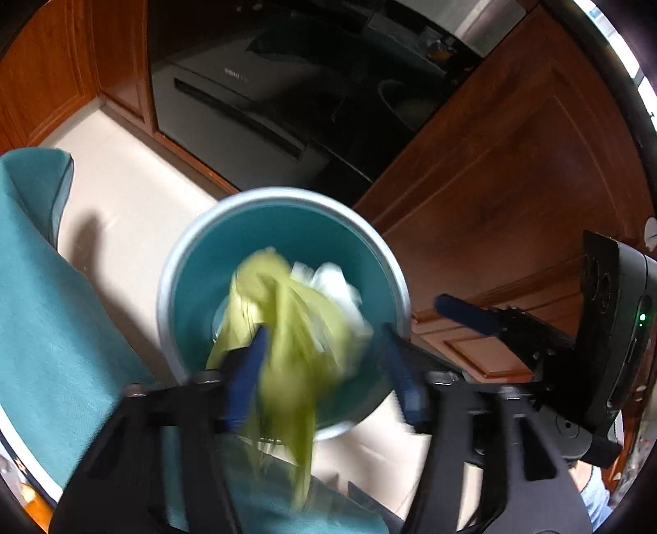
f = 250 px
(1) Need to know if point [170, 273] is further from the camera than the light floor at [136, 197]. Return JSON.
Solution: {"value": false}
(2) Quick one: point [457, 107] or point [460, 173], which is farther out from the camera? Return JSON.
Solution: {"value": "point [460, 173]"}
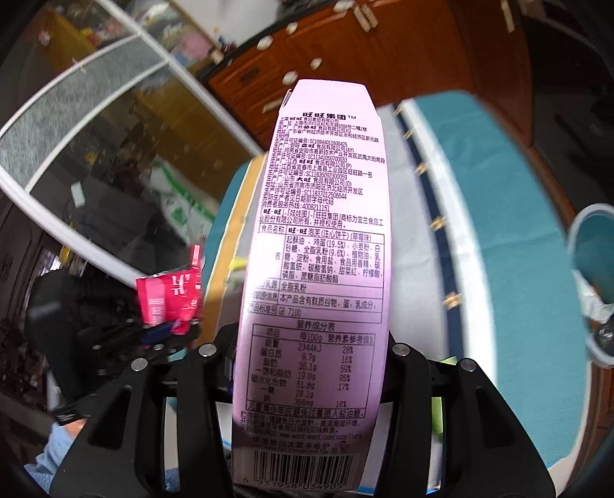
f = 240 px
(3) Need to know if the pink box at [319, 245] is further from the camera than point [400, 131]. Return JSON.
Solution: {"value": false}
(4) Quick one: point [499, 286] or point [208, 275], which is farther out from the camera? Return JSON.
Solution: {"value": "point [208, 275]"}
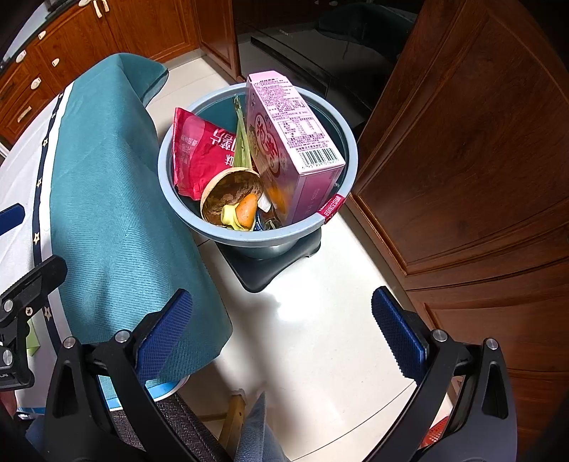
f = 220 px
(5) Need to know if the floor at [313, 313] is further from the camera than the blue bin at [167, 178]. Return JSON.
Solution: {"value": true}
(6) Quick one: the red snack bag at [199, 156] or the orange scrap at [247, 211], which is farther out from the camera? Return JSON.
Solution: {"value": "orange scrap"}
